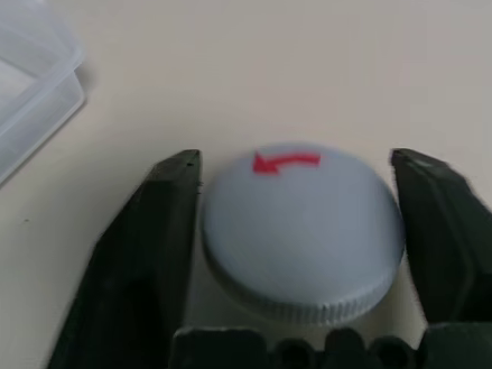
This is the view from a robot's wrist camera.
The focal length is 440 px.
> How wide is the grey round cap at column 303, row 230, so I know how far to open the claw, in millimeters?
Roughly 49 mm.
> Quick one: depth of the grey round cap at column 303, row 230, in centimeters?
10 cm.
